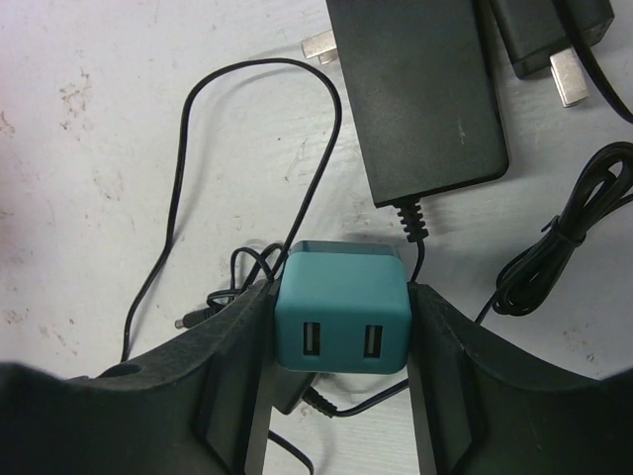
Could you estimate how far the large black adapter seen at (419, 89) is from the camera? Use centimetres. Answer in a sentence.
By my estimate, the large black adapter seen at (419, 89) is 12.7 centimetres from the camera.
Of the two, the surface at (377, 33) and the surface at (116, 354), which one is farther back? Answer in a sentence.
Of the two, the surface at (377, 33) and the surface at (116, 354), the farther is the surface at (116, 354).
Between the coiled lead seen at (568, 238) and the large black adapter seen at (419, 89), how far is it? Use centimetres. Answer in a sentence.
The straight-line distance between the large black adapter seen at (419, 89) and the coiled lead seen at (568, 238) is 6.4 centimetres.
Depth estimate for the coiled lead seen at (568, 238), please. Use centimetres. Answer in a sentence.
The distance between the lens and the coiled lead seen at (568, 238) is 12.4 centimetres.
